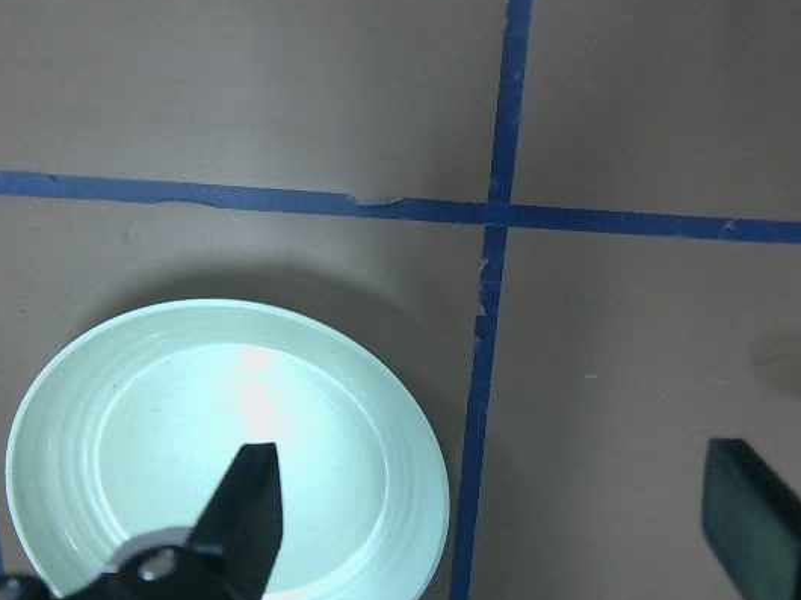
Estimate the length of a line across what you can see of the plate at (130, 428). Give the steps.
Real size ≈ 19.0 cm
Edges: (17, 416), (447, 516)
Size in pixels = √((447 − 17)² + (516 − 416)²) = 441 px
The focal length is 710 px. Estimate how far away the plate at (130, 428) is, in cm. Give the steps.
Depth = focal length × real size ÷ size in pixels = 710 × 19.0 ÷ 441 = 30.6 cm
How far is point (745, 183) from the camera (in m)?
0.297
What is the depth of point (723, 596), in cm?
36.5
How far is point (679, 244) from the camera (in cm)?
30.5
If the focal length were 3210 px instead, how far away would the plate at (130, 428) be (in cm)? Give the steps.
Depth = focal length × real size ÷ size in pixels = 3210 × 19.0 ÷ 441 = 138.3 cm
